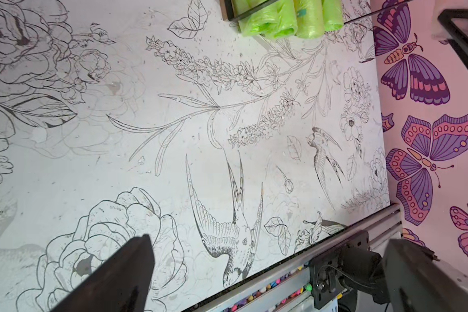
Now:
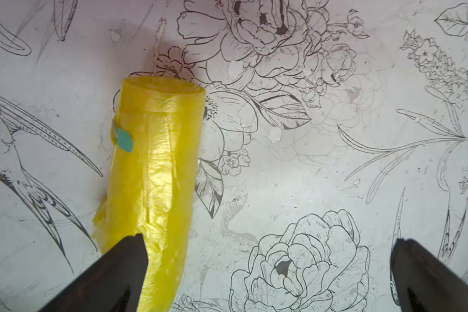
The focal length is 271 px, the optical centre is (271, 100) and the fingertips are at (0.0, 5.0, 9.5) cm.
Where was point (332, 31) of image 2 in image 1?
[78, 39]
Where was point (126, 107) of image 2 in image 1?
out of view
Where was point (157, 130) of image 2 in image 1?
out of view
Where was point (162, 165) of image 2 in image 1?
out of view
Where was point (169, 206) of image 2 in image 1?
out of view
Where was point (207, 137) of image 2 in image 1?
out of view
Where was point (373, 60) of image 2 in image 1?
[125, 59]
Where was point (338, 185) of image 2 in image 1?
[124, 166]
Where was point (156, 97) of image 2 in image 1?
out of view
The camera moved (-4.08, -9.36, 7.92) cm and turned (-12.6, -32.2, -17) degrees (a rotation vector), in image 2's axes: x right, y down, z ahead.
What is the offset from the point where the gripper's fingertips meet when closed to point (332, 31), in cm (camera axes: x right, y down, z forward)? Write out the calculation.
Match in image 1: (78, 39)
Lens distortion: small
Corrected for the turn = (78, 39) rotated by (12.6, 32.2, 17) degrees = (278, -40)
Parallax in y = -40 − 31 = -71 px
Pixels from centre = -40 − 100 = -140 px
Depth = (focal length × move down − pixels from centre × move ahead) ÷ parallax = (271 × (-9.36) − (-140) × 7.92) ÷ (-71) = (-2536.56 − (-1108.8)) ÷ (-71) = -1427.76 ÷ (-71) = 20.1 cm
Right of the camera ≈ 4.5 cm
Down from the camera ≈ -4.8 cm
From the fingertips = (right, down, depth) − fingertips = (4.5, -4.8, 20.1) − (0.0, 5.0, 9.5) = (4.5, -9.8, 10.6) cm
If I closed now, would that point be between the fingertips? no
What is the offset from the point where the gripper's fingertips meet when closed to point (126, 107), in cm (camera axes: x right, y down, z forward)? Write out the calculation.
Match in image 1: out of view, so can't triangulate
Depth ≈ 14.5 cm
Right of the camera = (x − centre x) × depth ÷ focal length = (126 − 271) × 14.5 ÷ 271 = -7.8 cm
Down from the camera = (y − centre y) × depth ÷ focal length = (107 − 100) × 14.5 ÷ 271 = 0.4 cm
From the fingertips = (right, down, depth) − fingertips = (-7.8, 0.4, 14.5) − (0.0, 5.0, 9.5) = (-7.8, -4.6, 5.0) cm
If I closed now, would that point be between the fingertips? no
